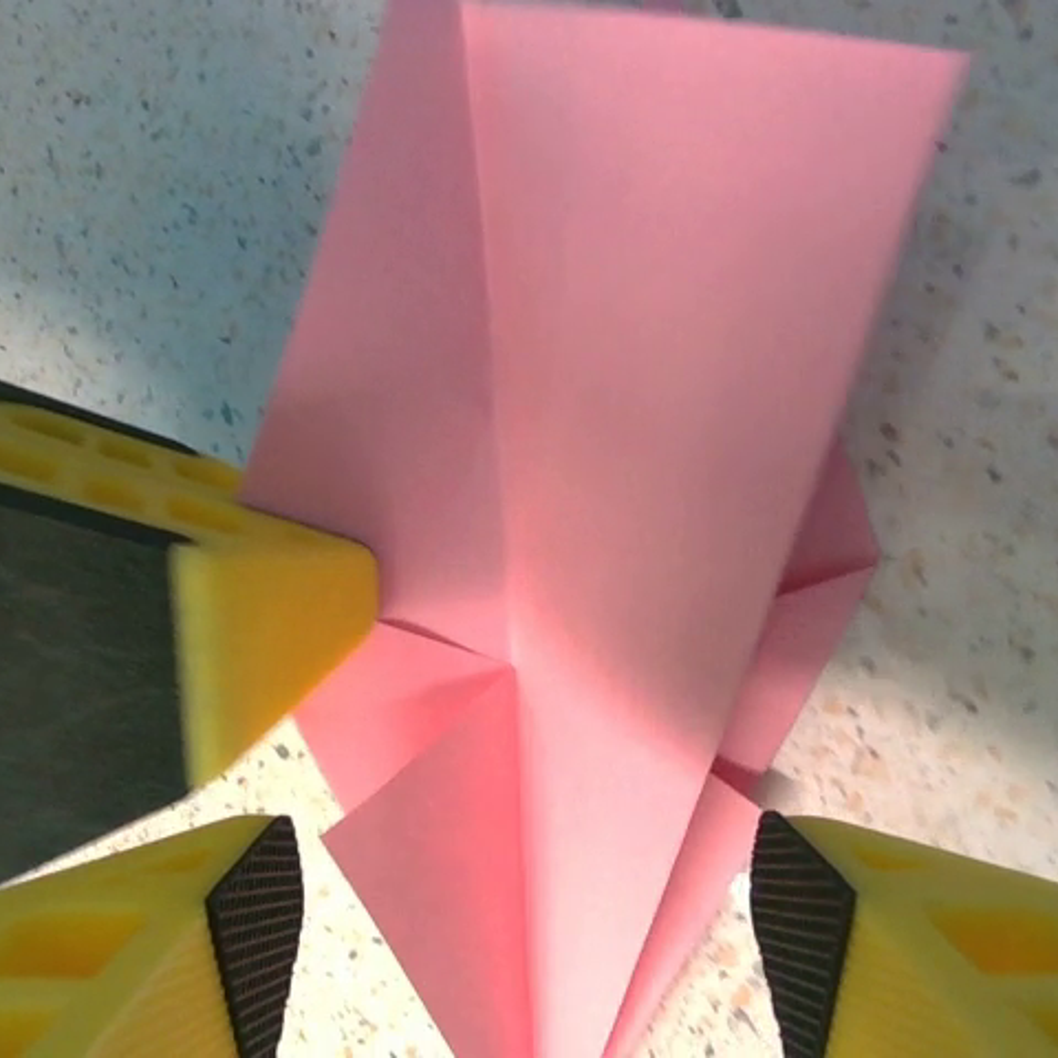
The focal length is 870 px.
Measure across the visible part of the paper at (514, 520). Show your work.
True size ≈ 9.1 cm
Edge pixels: (250, 472), (863, 584)
Size in the image = sqrt((863 - 250)^2 + (584 - 472)^2) = 623 px
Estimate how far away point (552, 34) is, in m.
0.11
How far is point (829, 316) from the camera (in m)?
0.10
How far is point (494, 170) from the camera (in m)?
0.12
